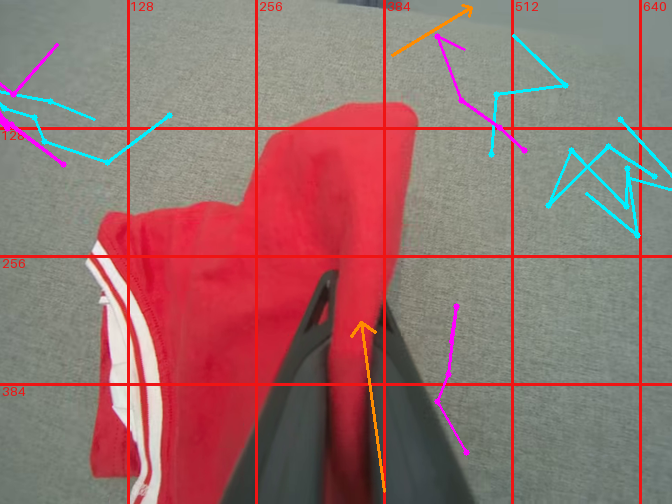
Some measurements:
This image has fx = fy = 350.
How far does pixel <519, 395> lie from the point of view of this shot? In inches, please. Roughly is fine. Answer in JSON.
{"estimate_in": 8}
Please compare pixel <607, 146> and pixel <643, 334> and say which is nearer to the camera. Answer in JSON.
{"estimate": "pixel <643, 334>"}
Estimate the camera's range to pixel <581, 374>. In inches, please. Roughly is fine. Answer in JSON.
{"estimate_in": 8}
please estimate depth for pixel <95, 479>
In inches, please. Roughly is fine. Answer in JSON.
{"estimate_in": 7}
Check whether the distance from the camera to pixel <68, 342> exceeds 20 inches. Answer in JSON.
{"estimate": false}
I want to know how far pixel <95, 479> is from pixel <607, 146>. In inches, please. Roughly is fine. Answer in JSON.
{"estimate_in": 15}
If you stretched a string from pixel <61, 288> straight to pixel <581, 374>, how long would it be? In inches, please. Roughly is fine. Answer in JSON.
{"estimate_in": 13}
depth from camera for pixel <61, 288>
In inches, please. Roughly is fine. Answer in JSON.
{"estimate_in": 9}
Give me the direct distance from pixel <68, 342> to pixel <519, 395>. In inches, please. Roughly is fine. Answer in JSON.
{"estimate_in": 11}
